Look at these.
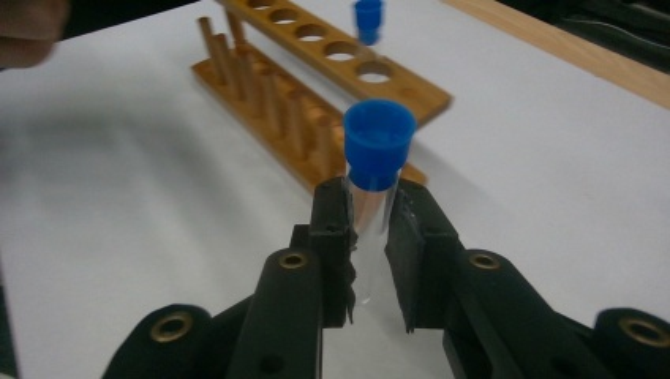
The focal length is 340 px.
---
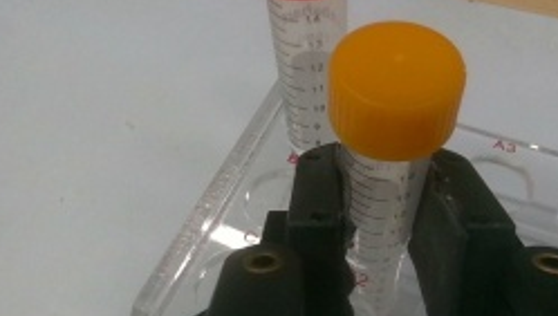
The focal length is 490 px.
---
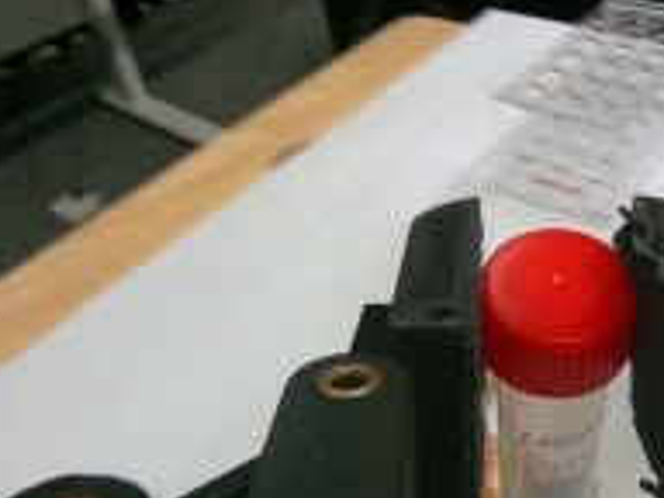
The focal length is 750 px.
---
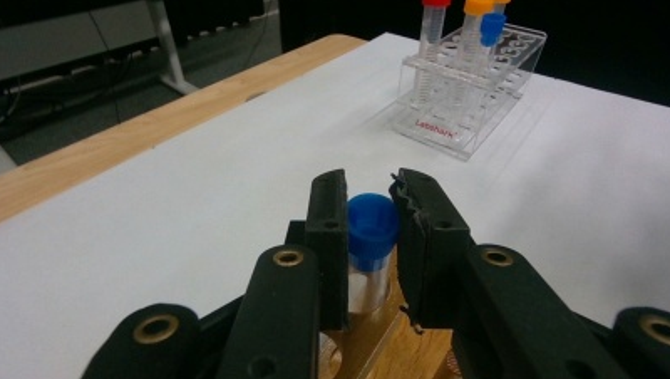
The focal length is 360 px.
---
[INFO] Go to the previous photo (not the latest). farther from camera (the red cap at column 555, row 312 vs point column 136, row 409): Point column 136, row 409
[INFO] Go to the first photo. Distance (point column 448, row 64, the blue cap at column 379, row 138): 33 cm
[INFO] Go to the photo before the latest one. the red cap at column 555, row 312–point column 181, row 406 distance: 33 cm
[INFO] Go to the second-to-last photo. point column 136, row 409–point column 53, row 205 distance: 138 cm
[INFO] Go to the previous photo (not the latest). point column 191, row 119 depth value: 183 cm
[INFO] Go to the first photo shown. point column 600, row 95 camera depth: 32 cm
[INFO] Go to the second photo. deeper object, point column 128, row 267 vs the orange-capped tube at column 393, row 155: Point column 128, row 267
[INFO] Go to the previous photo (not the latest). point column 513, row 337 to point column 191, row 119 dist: 180 cm
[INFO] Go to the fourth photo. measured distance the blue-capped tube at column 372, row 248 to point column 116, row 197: 26 cm
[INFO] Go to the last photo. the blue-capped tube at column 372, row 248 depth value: 9 cm
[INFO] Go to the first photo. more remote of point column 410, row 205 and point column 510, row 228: Point column 510, row 228
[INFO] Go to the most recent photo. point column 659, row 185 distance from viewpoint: 30 cm
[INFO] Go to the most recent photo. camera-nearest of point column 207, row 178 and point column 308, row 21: Point column 207, row 178
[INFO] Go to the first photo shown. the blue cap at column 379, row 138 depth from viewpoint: 6 cm
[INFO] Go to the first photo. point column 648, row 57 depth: 139 cm
